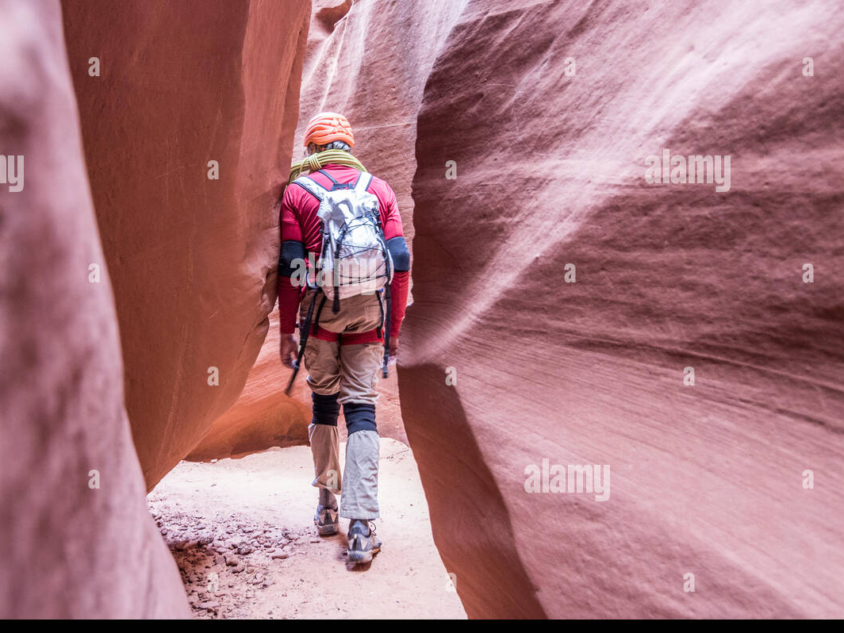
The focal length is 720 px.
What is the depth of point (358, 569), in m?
2.89
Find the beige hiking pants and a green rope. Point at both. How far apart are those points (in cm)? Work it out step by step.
Beige hiking pants: pixel (351, 389), depth ≈ 294.9 cm
Green rope: pixel (323, 162), depth ≈ 296.1 cm
Gap in the image plane ≈ 93.6 cm
Depth gap = 296.1 - 294.9 = 1.2 cm
Distance = √(gap in the image plane² + depth gap²) = √(93.6² + 1.2²) = 93.6 cm
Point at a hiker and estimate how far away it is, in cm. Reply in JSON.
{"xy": [340, 313], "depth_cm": 286.5}
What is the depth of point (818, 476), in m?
1.47
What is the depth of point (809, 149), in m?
1.53
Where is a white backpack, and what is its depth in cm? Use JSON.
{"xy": [350, 241], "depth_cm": 270.7}
